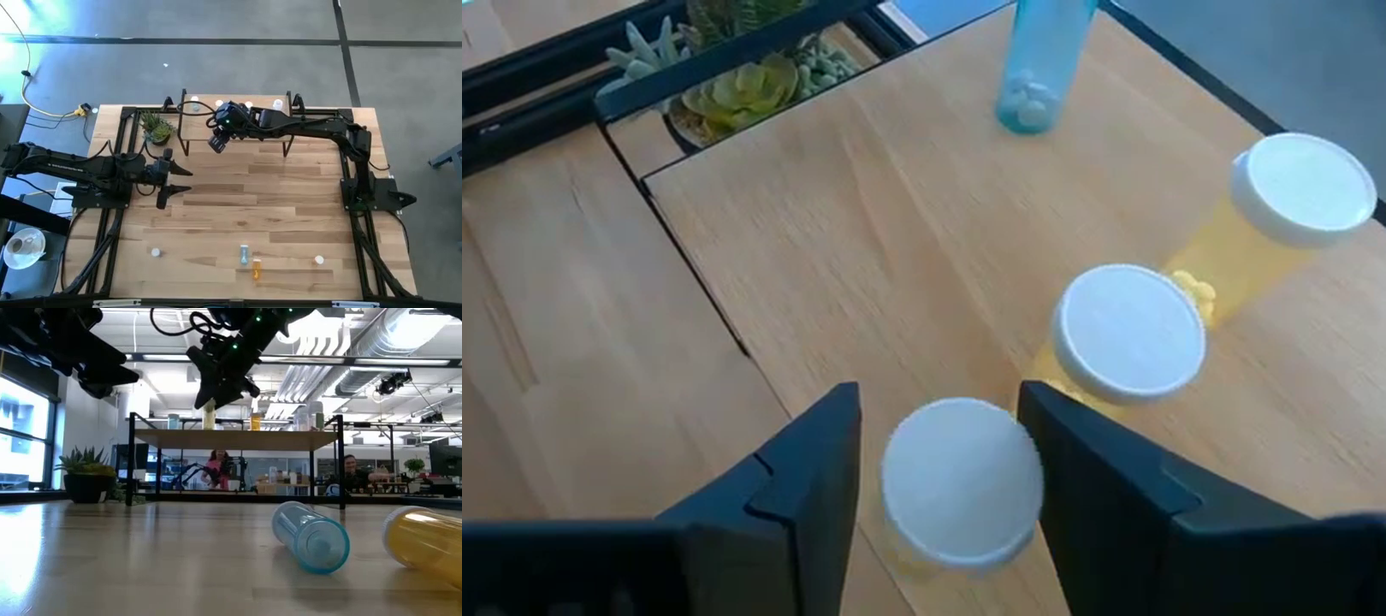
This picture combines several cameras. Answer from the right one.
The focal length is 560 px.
**Say which is nearer to the lens: the blue bottle at [1038, 62] or the white-capped yellow bottle at [960, 484].**
the white-capped yellow bottle

**Does the white-capped yellow bottle at [960, 484] have a width larger than 0.05 metres? (Y/N)**
N

